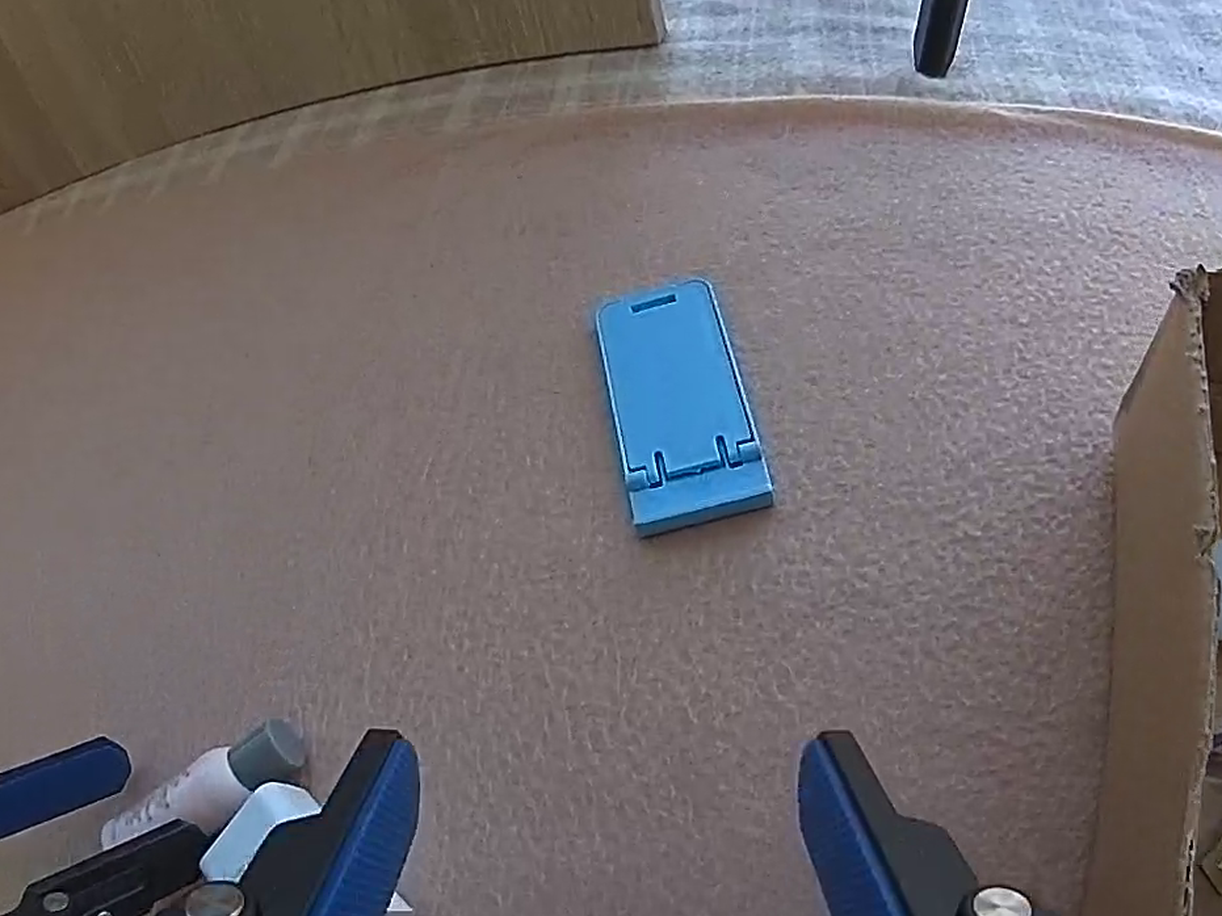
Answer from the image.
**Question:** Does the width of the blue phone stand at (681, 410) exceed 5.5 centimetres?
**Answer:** No

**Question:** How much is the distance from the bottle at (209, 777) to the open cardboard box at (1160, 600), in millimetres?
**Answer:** It's about 227 millimetres.

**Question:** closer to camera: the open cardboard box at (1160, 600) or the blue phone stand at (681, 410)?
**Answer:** The open cardboard box is the nearer one.

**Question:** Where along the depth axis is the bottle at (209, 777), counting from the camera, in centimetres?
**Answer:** It's roughly 19.3 centimetres from the lens.

